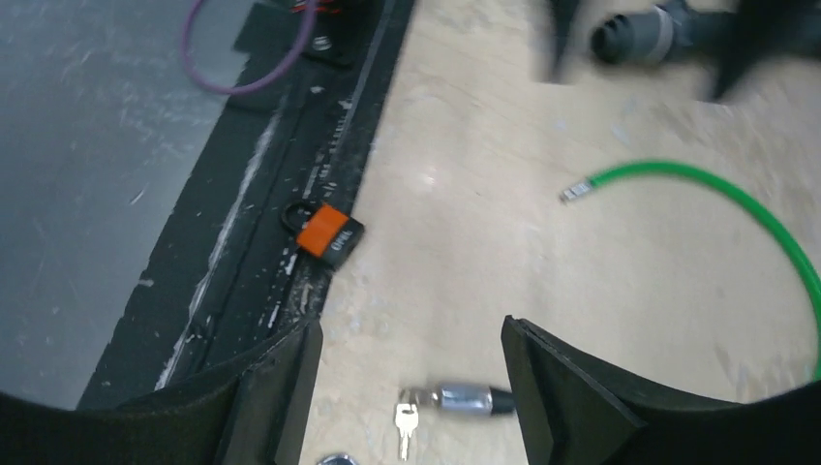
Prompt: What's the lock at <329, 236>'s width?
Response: 4.3 cm

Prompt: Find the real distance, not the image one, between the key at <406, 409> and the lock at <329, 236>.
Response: 15.4 cm

